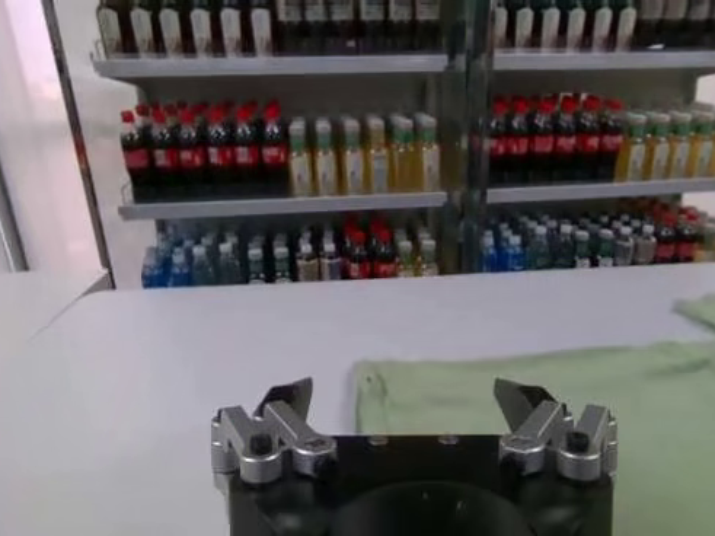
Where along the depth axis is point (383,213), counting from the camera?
154.5 centimeters
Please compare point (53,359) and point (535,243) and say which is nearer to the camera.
point (53,359)
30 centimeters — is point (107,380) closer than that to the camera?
no
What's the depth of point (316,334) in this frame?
45.8 centimeters
